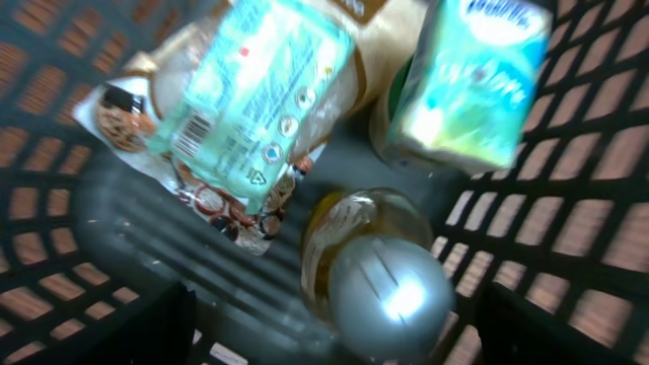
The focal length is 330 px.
**Quick check: is the blue-green tissue pack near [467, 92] more than 21 cm away from the fingertips on the gripper, as the crow flies?**
no

**Please indicate whether the robot's gripper is to the left or right of the silver lid in the image.**
left

**versus the pale green packet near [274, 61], is the silver lid farther or closer in camera depth?**
closer

**If the barcode is the reference, is the silver lid farther from the camera or closer?**
closer

**Across the image, toward the silver lid, which way does the pale green packet need to go? Left or right?**
right

**Where is the barcode relative to the silver lid in the image, left or right?**
left

**If the silver lid were slid to the blue-green tissue pack, which way would it move in the image, down or up?**
up

**If the silver lid were slid to the pale green packet, which way would it move in the image, down or up?**
up

